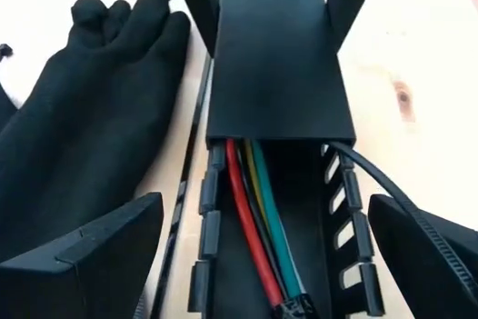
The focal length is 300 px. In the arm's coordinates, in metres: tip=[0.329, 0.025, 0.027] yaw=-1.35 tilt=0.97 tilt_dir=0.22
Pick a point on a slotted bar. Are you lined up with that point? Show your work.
Slotted bar: at (277, 265)
Spot straight below the gripper: (269, 215)
Gap right in the image ≈ 0.002 m
Gap up in the image ≈ -0.017 m
Image right, in the arm's axes = (cos(yaw), sin(yaw)) = (cos(-1.35), sin(-1.35)) = (0.219, -0.976)
Image up, in the arm's axes = (-sin(yaw), cos(yaw)) = (0.976, 0.219)
Move = gap right × image right + gap up × image up = 0.002 × (0.219, -0.976) + (-0.017) × (0.976, 0.219) = (-0.016, -0.006) m
New position = tip + move = (0.329, 0.025) + (-0.016, -0.006) = (0.313, 0.019) m
Length of the move = √((-0.016)² + (-0.006)²) = 0.017 m
Lined up (within 0.02 m)? 0.017 < 0.02, so yes
